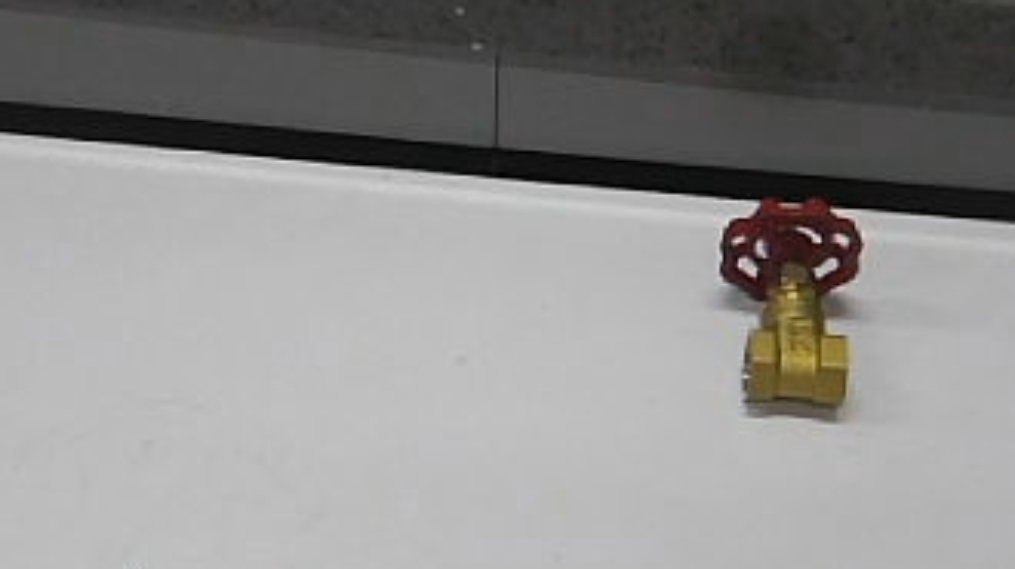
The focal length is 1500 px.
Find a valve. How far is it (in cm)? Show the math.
Pixel: (798, 250)
Edges: (790, 204), (790, 398)
Apparent size = 398 - 204 = 194 px
Real size ≈ 7.1 cm
Distance from the camera = focal length · real size / apparent size = 1500 · 7.1 / 194 = 54.9 cm
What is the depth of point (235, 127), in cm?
60.4
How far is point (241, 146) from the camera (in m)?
0.608
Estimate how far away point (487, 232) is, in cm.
58.4
